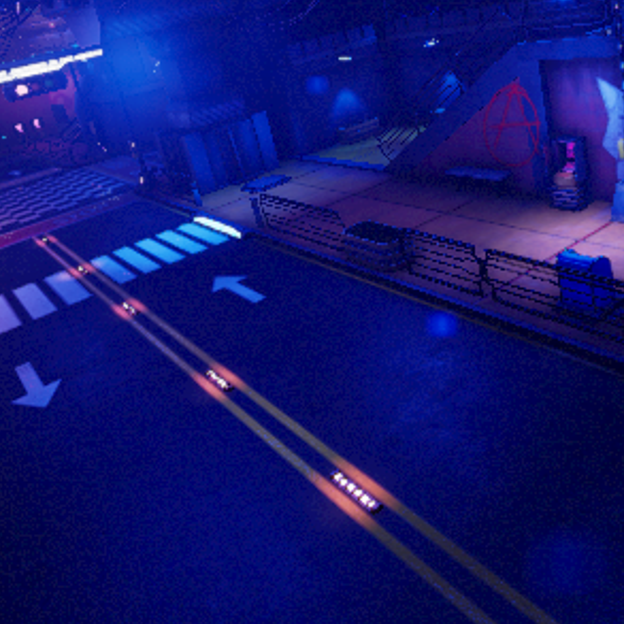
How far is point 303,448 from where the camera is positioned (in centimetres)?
1247

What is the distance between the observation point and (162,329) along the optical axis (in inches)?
730

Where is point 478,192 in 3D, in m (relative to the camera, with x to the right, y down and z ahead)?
(5.48, -3.97, 21.60)

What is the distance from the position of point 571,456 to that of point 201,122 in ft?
76.8

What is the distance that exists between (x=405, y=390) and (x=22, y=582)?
6.73 metres

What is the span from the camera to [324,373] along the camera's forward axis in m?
14.5

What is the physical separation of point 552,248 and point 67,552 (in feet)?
39.4

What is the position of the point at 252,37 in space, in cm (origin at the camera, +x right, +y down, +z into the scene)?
(-284, -1322, 3114)

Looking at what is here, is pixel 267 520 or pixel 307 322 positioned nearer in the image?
pixel 267 520

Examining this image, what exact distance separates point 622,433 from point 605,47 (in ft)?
33.6

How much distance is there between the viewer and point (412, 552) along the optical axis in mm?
9818

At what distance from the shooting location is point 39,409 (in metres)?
16.3

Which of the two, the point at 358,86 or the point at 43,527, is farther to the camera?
the point at 358,86

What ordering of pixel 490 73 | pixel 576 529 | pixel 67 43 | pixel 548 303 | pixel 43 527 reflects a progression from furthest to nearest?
pixel 67 43 > pixel 490 73 > pixel 548 303 > pixel 43 527 > pixel 576 529

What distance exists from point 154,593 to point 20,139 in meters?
62.2

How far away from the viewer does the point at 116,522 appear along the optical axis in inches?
476

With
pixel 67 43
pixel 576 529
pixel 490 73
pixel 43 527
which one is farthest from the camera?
pixel 67 43

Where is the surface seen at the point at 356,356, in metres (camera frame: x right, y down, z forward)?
(1.00, 0.82, 14.73)

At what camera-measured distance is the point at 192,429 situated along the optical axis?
13.9 metres

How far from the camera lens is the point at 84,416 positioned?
1548 centimetres

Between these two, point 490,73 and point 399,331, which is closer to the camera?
point 399,331

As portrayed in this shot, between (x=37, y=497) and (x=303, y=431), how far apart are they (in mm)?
4808

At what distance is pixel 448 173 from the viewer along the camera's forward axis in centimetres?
2201
